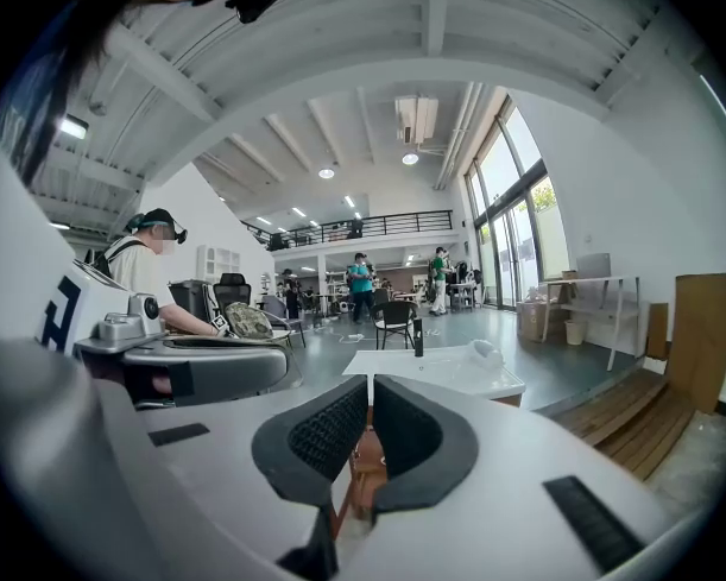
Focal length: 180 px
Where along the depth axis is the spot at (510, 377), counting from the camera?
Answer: 1.5 ft
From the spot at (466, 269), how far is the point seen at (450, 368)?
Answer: 17.4 ft
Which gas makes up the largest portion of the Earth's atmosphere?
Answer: Nitrogen
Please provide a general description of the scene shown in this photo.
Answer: The photo shows a spacious, bright indoor workspace with white walls, a high ceiling and tall windows on the right. Several people are present, including one on the left wearing headgear, and chairs and tables are spread across the floor. A railed upper level is visible in the background, and a gripper with dark jaws occupies the foreground.
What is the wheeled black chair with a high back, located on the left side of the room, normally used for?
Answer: Sitting at a desk
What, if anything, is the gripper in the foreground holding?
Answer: The gripper does not appear to be holding anything.
